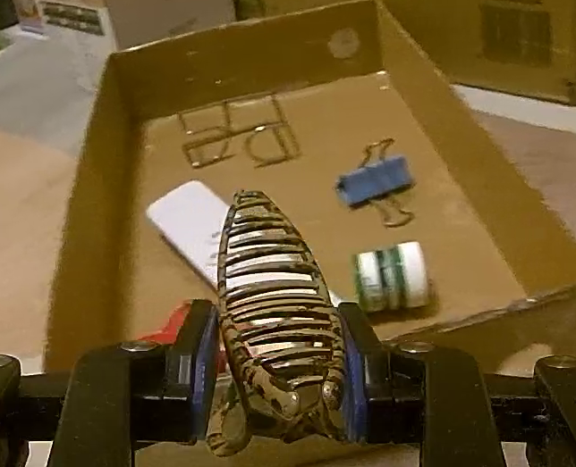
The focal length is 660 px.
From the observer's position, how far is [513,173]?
295 millimetres

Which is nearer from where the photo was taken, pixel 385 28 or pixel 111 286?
pixel 111 286

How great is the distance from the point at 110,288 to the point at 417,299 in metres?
0.16

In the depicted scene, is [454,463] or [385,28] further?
[385,28]

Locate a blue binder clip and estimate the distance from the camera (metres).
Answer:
(374, 183), 0.390 metres

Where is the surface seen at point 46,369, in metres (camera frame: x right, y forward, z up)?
(-0.089, 0.236, -0.052)

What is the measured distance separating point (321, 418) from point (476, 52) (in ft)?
1.36

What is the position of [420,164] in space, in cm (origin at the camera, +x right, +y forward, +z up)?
(8.4, 41.5, 4.2)

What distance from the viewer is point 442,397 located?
84 mm

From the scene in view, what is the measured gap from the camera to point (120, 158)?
436 mm

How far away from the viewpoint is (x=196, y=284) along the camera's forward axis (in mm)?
364

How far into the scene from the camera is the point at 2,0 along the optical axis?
0.79 metres

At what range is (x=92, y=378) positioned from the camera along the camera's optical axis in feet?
0.28

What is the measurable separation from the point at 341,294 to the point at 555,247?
116 mm

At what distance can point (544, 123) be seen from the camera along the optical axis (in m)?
0.43

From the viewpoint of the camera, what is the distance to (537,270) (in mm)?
295

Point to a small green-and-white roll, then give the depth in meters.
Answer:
(392,275), 0.307 meters

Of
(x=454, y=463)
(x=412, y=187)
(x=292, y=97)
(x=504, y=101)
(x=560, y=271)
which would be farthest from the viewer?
(x=292, y=97)

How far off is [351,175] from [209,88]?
17.6 centimetres
